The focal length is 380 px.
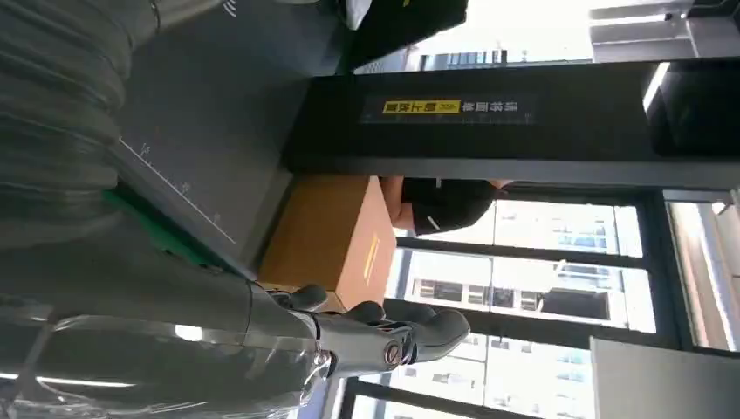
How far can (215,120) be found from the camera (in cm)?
36.6

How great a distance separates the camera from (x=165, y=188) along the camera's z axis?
0.32m

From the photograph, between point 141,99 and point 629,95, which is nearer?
point 141,99

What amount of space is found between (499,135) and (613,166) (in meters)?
0.12

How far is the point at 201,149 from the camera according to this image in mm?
351

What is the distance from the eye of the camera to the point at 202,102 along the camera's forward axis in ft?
1.14

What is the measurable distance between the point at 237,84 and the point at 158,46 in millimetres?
106

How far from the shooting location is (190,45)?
12.85 inches

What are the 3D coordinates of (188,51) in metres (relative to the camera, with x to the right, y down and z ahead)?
(-0.158, -0.139, 0.324)

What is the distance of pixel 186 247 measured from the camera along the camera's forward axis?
37.9 cm

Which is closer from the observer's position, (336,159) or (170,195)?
(170,195)

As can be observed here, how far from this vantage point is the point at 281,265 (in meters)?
0.48

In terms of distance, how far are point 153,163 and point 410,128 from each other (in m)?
0.28

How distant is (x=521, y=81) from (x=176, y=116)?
0.38m

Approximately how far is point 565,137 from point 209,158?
0.37 meters

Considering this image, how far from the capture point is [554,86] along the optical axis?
0.44 metres

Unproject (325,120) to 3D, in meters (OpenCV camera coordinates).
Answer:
(-0.060, -0.122, 0.504)

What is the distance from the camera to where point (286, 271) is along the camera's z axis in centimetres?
47.6

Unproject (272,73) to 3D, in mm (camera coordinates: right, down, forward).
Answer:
(-119, -168, 457)

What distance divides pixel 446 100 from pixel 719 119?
0.905 feet

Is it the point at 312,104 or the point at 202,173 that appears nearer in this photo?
the point at 202,173
